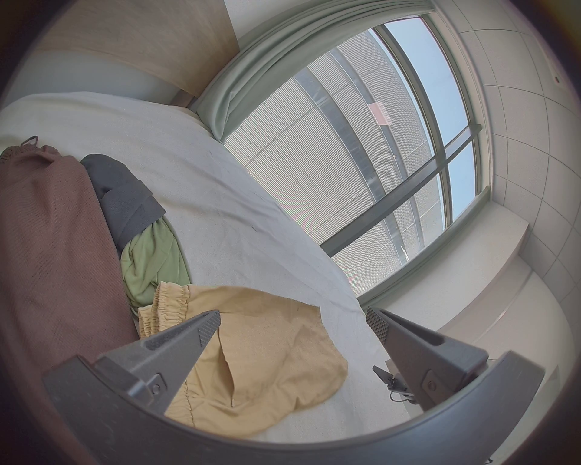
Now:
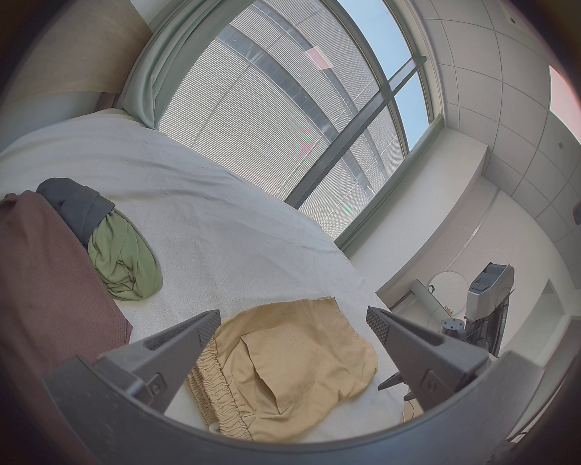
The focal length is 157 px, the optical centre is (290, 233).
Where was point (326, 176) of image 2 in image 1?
[367, 231]
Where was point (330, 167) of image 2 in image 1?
[372, 225]
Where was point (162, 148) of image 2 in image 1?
[224, 164]
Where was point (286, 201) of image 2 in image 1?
[321, 246]
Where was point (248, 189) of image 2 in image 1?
[292, 227]
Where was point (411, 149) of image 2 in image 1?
[455, 219]
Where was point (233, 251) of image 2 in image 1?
hidden
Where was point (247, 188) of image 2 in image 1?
[290, 226]
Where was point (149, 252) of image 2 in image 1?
[188, 279]
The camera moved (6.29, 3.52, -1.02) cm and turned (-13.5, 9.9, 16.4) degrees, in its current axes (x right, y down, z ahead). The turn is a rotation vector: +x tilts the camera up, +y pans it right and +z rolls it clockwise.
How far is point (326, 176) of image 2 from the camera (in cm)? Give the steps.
Same point in image 1: (367, 231)
Lens distortion: small
With the camera's turn undone = (367, 231) rotated by (13.5, -9.9, -16.4) degrees = (330, 177)
Parallax in x = 330 - 326 = 4 px, too small to triangulate
Depth: about 150.9 cm
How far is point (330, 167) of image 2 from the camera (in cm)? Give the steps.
Same point in image 1: (372, 225)
Lens distortion: too large to triangulate
Depth: about 141.1 cm
